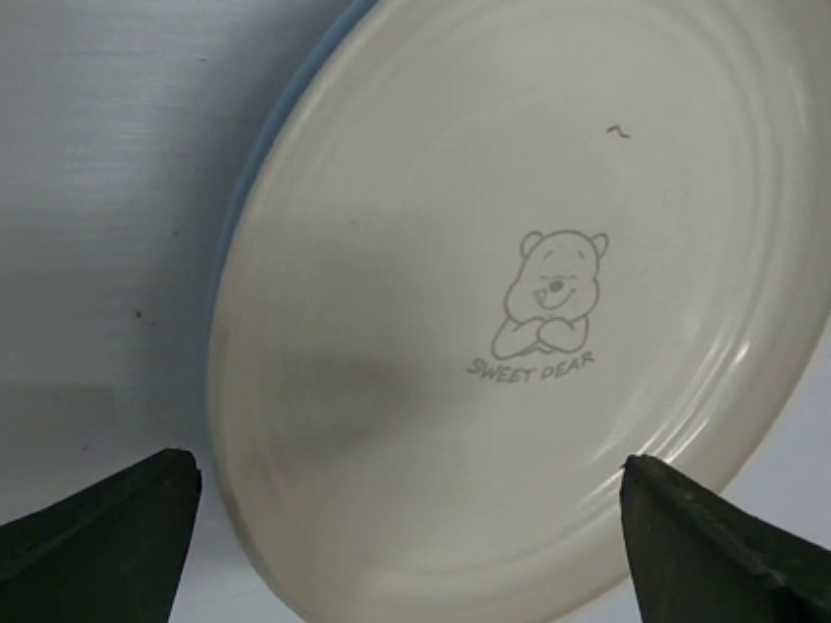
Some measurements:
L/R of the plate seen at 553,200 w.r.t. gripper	Right.
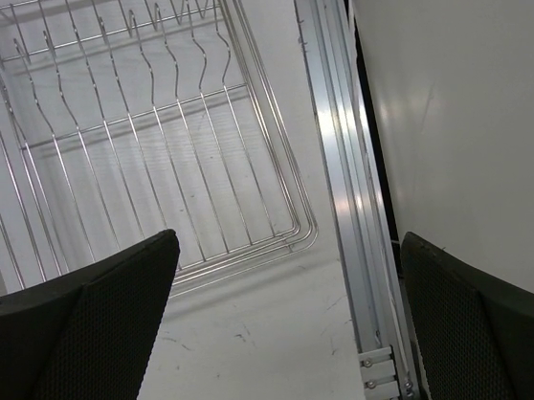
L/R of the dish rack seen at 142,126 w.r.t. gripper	Left.
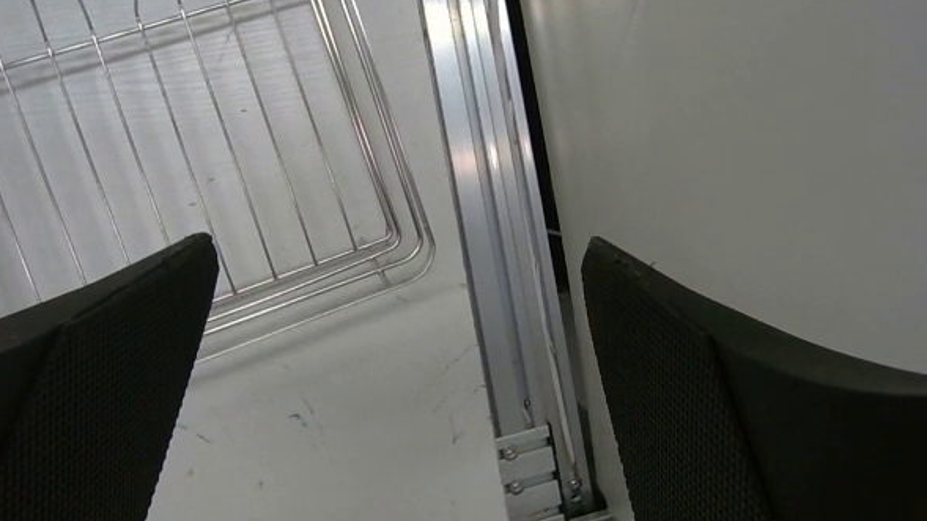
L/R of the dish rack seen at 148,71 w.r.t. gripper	Left.
